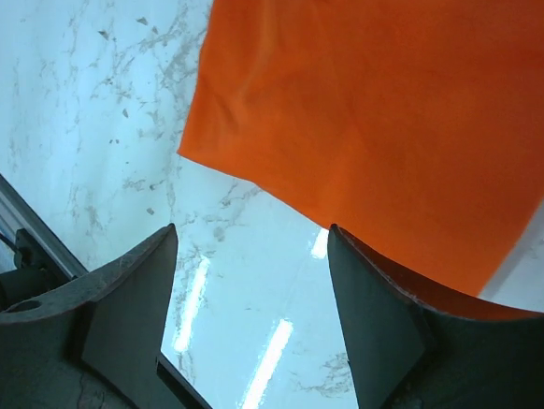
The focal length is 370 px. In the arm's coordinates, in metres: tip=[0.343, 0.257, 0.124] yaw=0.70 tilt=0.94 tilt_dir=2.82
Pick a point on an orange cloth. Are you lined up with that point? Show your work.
Orange cloth: pixel (381, 93)
Spot straight below the gripper: (334, 207)
Offset right in the picture ≈ 0.027 m
Offset up in the picture ≈ 0.063 m
Picture right, in the arm's axes = (cos(yaw), sin(yaw)) = (cos(0.70), sin(0.70)) = (0.765, 0.644)
Picture up, in the arm's axes = (-sin(yaw), cos(yaw)) = (-0.644, 0.765)
Move = offset right × picture right + offset up × picture up = 0.027 × (0.765, 0.644) + 0.063 × (-0.644, 0.765) = (-0.020, 0.066) m
New position = tip + move = (0.343, 0.257) + (-0.020, 0.066) = (0.323, 0.323) m
Distance to move = √((-0.020)² + 0.066²) = 0.069 m
Lined up (within 0.02 m)? 0.069 ≥ 0.02, so no
